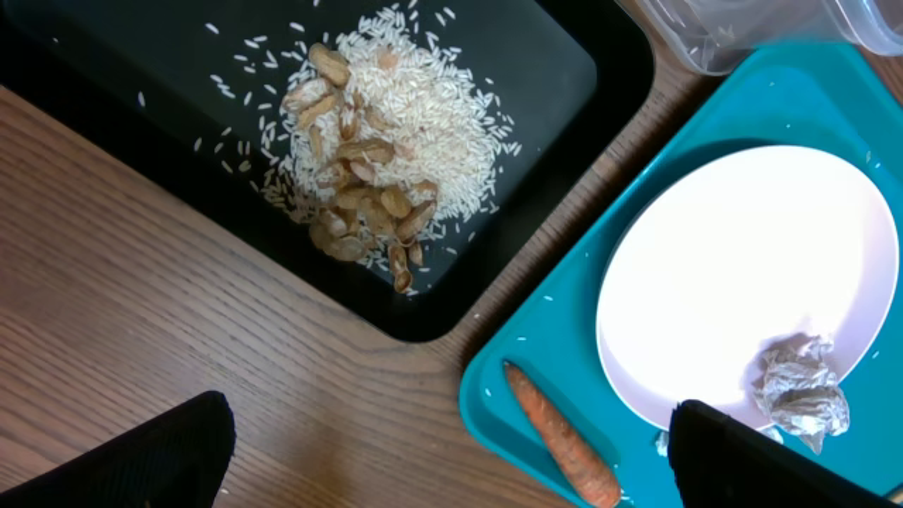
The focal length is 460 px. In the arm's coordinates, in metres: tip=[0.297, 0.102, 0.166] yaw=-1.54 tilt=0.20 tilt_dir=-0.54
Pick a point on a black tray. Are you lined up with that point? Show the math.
Black tray: pixel (95, 51)
Spot straight below the gripper: (420, 236)
Error right in the picture ≈ -0.152 m
Error up in the picture ≈ 0.089 m
Picture right, in the arm's axes = (cos(yaw), sin(yaw)) = (cos(-1.54), sin(-1.54)) = (0.031, -1.000)
Picture up, in the arm's axes = (-sin(yaw), cos(yaw)) = (1.000, 0.031)
Move = error right × picture right + error up × picture up = -0.152 × (0.031, -1.000) + 0.089 × (1.000, 0.031) = (0.084, 0.155) m
New position = tip + move = (0.297, 0.102) + (0.084, 0.155) = (0.381, 0.257) m
Length of the move = √(0.084² + 0.155²) = 0.176 m
Lined up (within 0.02 m)? 0.176 ≥ 0.02, so no
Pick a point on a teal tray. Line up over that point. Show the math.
Teal tray: pixel (804, 98)
Spot straight below the gripper: (420, 236)
Error right in the picture ≈ 0.216 m
Error up in the picture ≈ 0.073 m
Picture right, in the arm's axes = (cos(yaw), sin(yaw)) = (cos(-1.54), sin(-1.54)) = (0.031, -1.000)
Picture up, in the arm's axes = (-sin(yaw), cos(yaw)) = (1.000, 0.031)
Move = error right × picture right + error up × picture up = 0.216 × (0.031, -1.000) + 0.073 × (1.000, 0.031) = (0.080, -0.214) m
New position = tip + move = (0.297, 0.102) + (0.080, -0.214) = (0.377, -0.112) m
Length of the move = √(0.080² + (-0.214)²) = 0.228 m
Lined up already (within 0.02 m)? 0.228 ≥ 0.02, so no
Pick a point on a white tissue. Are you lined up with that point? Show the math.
White tissue: pixel (800, 400)
Spot straight below the gripper: (420, 236)
Error right in the picture ≈ 0.226 m
Error up in the picture ≈ -0.099 m
Picture right, in the arm's axes = (cos(yaw), sin(yaw)) = (cos(-1.54), sin(-1.54)) = (0.031, -1.000)
Picture up, in the arm's axes = (-sin(yaw), cos(yaw)) = (1.000, 0.031)
Move = error right × picture right + error up × picture up = 0.226 × (0.031, -1.000) + (-0.099) × (1.000, 0.031) = (-0.092, -0.229) m
New position = tip + move = (0.297, 0.102) + (-0.092, -0.229) = (0.205, -0.127) m
Length of the move = √((-0.092)² + (-0.229)²) = 0.247 m
Lined up (within 0.02 m)? 0.247 ≥ 0.02, so no
